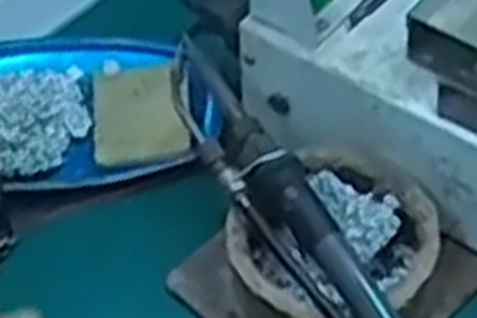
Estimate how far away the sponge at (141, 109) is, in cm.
54.6
